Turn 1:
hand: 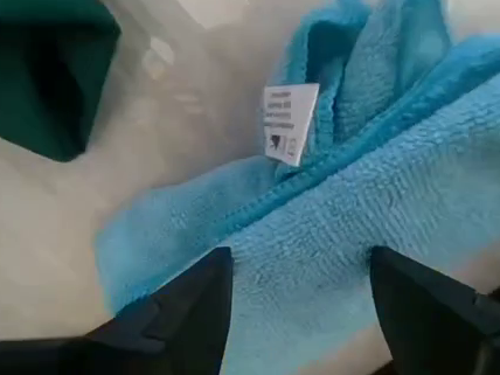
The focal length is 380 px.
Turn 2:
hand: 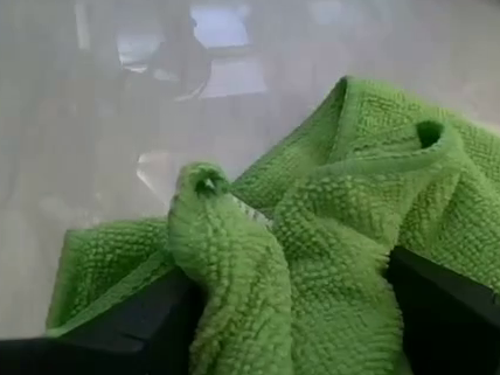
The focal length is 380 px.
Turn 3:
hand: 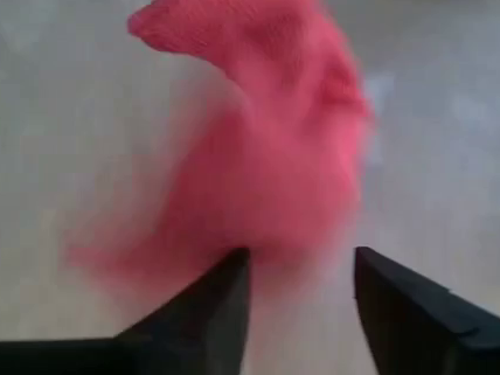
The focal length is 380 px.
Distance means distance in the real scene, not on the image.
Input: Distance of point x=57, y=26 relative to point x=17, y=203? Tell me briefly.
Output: Roughly 16.5 cm in a straight line.
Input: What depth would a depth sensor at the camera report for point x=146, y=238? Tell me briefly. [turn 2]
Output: Maybe 10.5 cm.
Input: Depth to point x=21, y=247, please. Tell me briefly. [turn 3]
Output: Somewhere near 21.2 cm.
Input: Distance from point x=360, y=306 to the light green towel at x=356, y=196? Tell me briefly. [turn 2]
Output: The distance is about 2.6 cm.
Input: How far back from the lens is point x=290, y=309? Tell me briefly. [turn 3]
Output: 20.7 cm.
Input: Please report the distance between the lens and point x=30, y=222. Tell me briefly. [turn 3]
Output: Maybe 22.0 cm.
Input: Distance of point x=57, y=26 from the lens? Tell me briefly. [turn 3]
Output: Maybe 31.2 cm.
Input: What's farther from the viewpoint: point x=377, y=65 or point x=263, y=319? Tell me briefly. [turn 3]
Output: It would be point x=377, y=65.
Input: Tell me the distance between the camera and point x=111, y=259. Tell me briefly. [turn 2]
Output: It's 10.3 cm away.
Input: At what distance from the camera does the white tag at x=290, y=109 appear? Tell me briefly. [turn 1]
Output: The camera is 11.2 cm from the white tag at x=290, y=109.
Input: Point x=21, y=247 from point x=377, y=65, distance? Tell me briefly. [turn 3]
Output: Estimated: 29.8 cm.
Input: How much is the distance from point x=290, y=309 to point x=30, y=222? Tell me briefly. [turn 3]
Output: Somewhere around 15.6 cm.
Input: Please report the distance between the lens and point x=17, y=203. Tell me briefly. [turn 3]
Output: Estimated at 22.6 cm.
